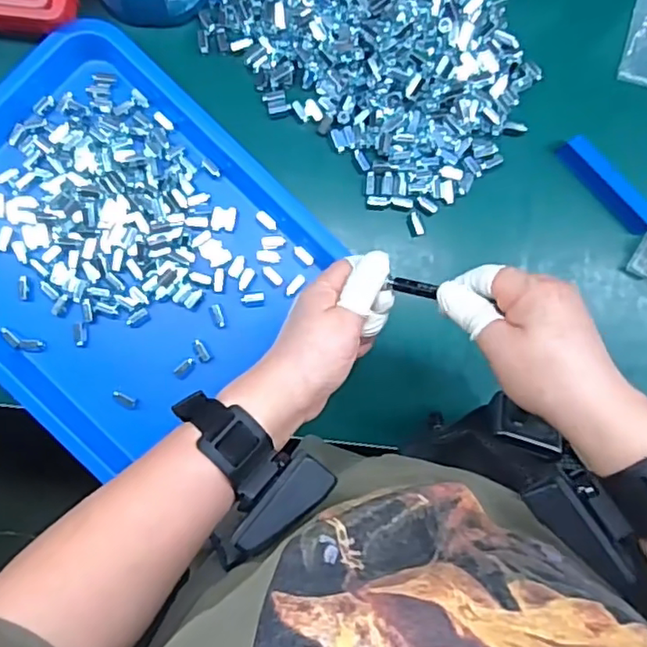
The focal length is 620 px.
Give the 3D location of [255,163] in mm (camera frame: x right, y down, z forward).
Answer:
(-66, -152, 582)

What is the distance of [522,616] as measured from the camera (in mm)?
252

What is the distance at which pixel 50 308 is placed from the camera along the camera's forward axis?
0.564m

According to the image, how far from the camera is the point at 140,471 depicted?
0.345 meters

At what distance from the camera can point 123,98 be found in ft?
1.878

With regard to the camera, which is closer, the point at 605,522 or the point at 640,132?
the point at 605,522

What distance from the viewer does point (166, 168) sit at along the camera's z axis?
0.569 m

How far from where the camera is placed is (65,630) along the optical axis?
0.298 metres

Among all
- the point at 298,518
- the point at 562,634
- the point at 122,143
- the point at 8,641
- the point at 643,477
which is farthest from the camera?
the point at 122,143

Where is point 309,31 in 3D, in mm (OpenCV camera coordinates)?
(-14, -266, 563)

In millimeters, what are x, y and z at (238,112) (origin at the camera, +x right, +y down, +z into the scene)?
(-82, -200, 582)

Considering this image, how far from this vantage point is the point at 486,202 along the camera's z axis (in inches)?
23.67

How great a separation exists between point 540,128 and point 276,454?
0.416m

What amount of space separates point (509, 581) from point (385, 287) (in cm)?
19.2

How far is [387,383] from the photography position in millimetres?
589

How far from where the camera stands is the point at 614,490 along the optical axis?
33.9 cm

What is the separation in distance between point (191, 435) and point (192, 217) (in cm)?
27.3

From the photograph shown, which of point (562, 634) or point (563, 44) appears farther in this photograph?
point (563, 44)

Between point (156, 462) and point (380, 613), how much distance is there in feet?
0.532

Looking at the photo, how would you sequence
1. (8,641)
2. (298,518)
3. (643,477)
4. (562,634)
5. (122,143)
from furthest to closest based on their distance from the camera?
1. (122,143)
2. (298,518)
3. (643,477)
4. (8,641)
5. (562,634)

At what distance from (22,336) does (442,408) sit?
40.0 cm

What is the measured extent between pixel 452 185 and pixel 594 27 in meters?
0.207

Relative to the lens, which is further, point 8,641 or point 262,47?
point 262,47
